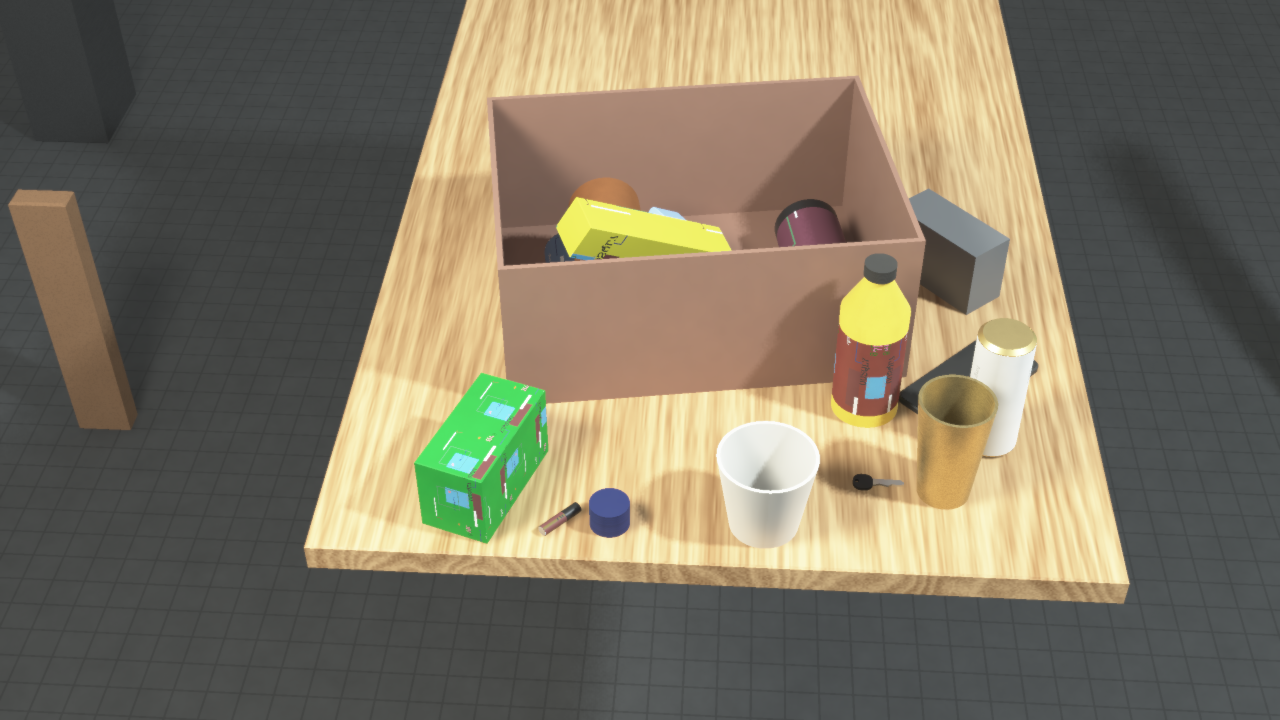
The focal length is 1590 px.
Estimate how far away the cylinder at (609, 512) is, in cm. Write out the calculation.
Real span ~ 4.4 cm
Edges: (609, 488), (609, 537)
Apparent span = 537 - 488 = 49 px
Depth = focal length * real span / apparent span = 1590 * 4.4 / 49 = 142.8 cm
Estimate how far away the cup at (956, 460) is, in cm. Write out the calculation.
Real span ~ 12.3 cm
Edges: (955, 508), (958, 375)
Apparent span = sqrt((958 - 955)**2 + (508 - 375)**2) = 133 px
Depth = focal length * real span / apparent span = 1590 * 12.3 / 133 = 147.0 cm
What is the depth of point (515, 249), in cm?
175.8
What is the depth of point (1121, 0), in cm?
404.9
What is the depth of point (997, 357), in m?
1.429
